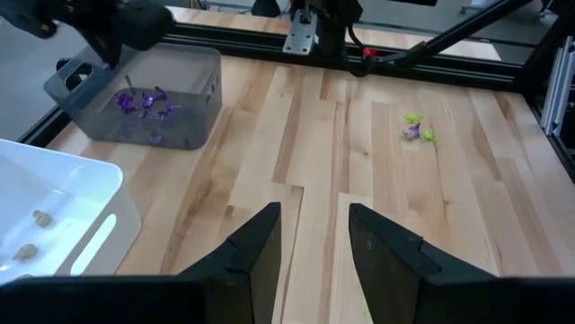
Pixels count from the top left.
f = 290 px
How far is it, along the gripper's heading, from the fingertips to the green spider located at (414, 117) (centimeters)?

36.6cm

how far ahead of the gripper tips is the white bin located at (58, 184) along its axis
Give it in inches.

7.9in

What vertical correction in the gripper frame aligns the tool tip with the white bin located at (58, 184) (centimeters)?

7.7cm down

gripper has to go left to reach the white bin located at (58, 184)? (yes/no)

yes

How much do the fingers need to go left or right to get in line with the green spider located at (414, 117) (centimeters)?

18.7cm right

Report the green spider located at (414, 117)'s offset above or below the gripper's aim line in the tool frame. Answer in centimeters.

3.2cm down

